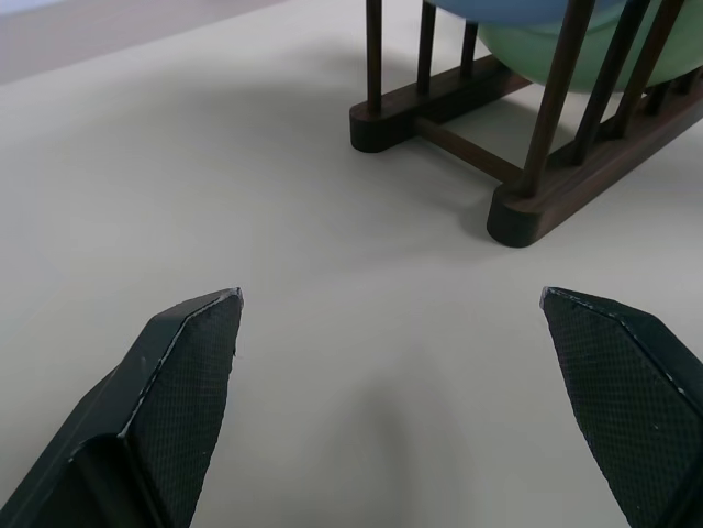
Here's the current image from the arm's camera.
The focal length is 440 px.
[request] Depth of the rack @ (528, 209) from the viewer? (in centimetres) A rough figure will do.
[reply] 18 centimetres.
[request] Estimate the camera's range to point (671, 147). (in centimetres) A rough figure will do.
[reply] 25 centimetres.
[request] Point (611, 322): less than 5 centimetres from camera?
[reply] No.
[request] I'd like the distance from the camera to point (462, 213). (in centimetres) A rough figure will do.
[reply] 21 centimetres.
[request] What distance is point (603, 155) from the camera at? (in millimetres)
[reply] 210 millimetres.
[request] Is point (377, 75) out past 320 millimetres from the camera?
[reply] No.
